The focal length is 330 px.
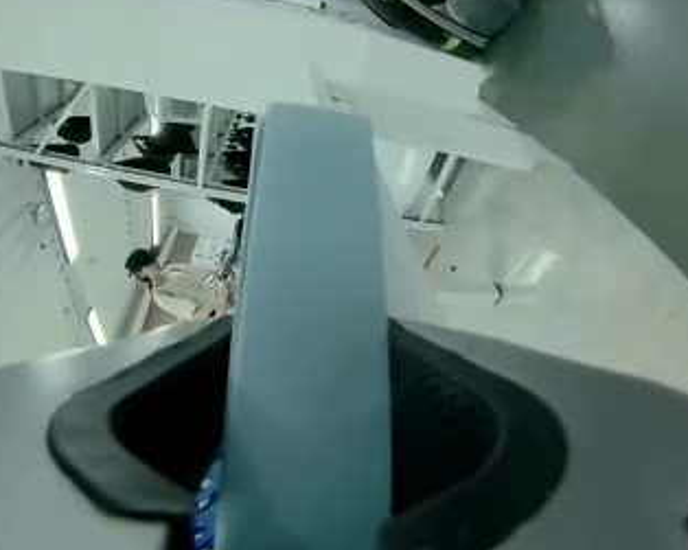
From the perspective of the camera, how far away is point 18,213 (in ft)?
6.961

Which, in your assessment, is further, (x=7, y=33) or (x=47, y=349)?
(x=47, y=349)

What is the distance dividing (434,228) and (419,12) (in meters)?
0.917

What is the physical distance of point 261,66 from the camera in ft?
2.038

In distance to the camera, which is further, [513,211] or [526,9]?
[513,211]

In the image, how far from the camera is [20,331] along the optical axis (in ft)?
8.567

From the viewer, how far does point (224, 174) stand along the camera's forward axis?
1292 mm

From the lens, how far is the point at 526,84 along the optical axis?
59.2 cm

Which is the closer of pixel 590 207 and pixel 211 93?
pixel 211 93

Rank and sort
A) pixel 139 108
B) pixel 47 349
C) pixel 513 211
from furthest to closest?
pixel 47 349, pixel 139 108, pixel 513 211

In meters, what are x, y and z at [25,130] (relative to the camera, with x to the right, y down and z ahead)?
(-1.363, -0.502, 0.943)

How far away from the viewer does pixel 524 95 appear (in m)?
0.604

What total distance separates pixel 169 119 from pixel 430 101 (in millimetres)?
922

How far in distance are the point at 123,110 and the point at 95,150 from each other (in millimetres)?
249

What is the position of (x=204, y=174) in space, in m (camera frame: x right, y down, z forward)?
(-0.507, -0.345, 1.096)

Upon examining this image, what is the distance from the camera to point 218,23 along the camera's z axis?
1.735 feet

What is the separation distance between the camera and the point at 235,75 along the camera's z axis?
0.628 metres

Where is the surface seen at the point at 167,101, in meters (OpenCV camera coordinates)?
(-0.615, -0.566, 0.929)

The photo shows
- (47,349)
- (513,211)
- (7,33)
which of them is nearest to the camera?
(7,33)

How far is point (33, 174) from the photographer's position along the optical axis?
219.9 cm

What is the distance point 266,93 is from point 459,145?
0.510 m

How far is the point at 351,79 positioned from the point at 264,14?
0.253 meters

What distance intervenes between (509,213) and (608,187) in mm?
577
